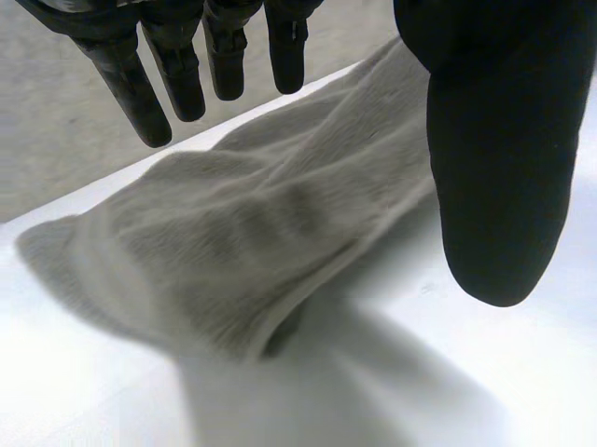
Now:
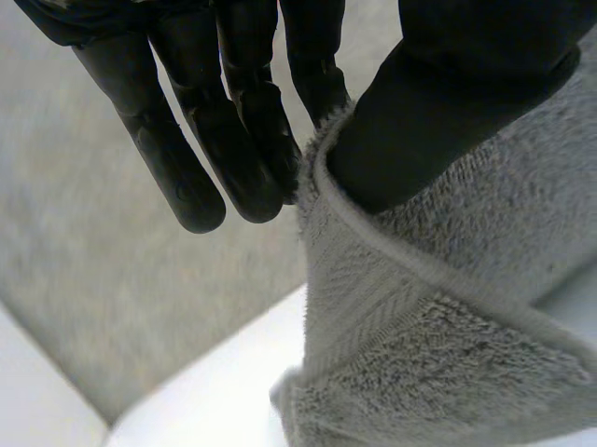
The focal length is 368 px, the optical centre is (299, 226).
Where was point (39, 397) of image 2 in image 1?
out of view
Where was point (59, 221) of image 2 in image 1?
out of view
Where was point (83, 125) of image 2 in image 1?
out of view
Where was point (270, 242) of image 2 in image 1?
[100, 106]
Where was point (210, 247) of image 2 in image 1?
[19, 95]
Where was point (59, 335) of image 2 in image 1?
out of view
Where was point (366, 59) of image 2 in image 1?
out of view
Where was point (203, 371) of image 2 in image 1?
[0, 234]
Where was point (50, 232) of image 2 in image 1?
out of view
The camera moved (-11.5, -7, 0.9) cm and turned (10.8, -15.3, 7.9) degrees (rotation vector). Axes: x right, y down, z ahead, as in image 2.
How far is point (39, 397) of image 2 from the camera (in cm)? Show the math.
Same point in image 1: out of view, so can't triangulate
Depth by eye ≈ 52.9 cm
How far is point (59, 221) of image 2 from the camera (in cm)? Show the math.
Same point in image 1: out of view, so can't triangulate
Depth by eye ≈ 58.5 cm
